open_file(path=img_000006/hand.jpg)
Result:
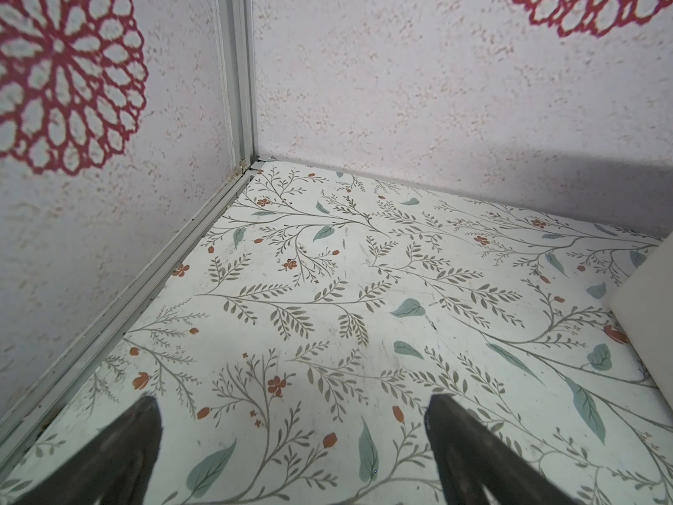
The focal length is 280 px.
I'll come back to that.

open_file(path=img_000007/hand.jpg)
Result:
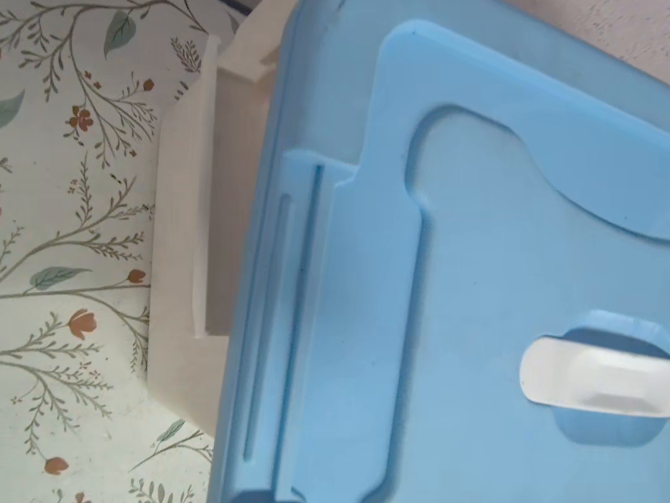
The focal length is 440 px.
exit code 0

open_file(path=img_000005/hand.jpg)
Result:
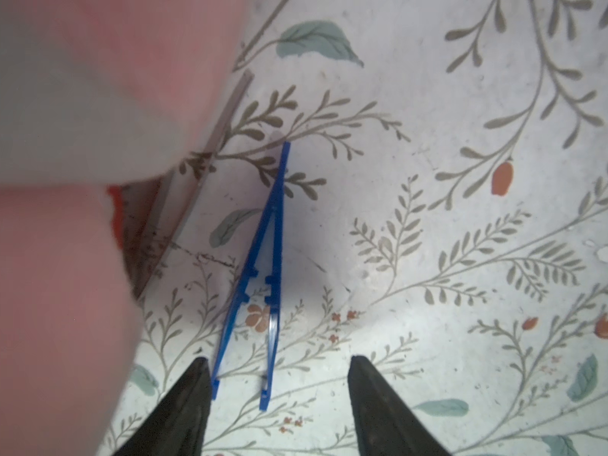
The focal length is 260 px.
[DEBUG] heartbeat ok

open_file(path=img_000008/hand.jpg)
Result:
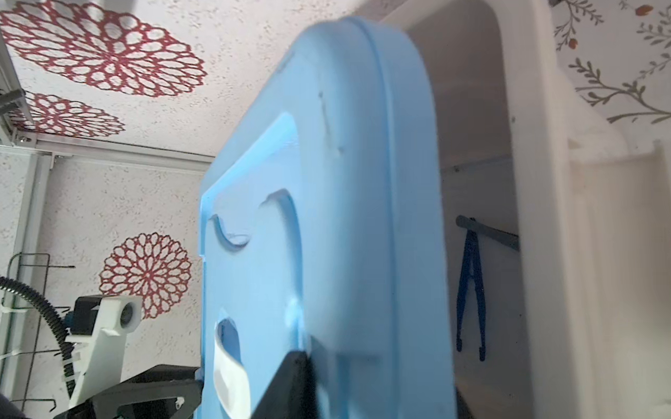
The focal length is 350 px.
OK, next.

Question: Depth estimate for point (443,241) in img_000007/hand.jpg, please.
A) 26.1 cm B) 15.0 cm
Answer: B)

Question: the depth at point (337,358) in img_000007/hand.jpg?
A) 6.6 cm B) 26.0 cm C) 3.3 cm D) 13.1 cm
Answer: D)

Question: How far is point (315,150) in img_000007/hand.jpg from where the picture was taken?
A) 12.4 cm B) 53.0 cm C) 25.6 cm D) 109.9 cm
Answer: A)

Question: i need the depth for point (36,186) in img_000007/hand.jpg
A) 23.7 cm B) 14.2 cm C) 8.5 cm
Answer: A)

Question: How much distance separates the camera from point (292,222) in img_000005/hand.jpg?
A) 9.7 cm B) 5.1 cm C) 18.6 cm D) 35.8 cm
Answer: A)

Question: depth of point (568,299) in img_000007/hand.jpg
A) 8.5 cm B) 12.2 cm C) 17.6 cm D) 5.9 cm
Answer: C)

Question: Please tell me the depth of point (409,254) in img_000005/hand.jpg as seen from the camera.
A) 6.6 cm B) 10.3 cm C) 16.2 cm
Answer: B)

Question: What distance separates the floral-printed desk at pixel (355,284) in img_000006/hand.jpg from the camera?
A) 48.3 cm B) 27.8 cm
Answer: B)

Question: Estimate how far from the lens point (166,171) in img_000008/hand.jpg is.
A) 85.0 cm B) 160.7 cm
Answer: A)

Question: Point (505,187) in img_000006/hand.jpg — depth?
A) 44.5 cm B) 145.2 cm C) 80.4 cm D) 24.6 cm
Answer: A)

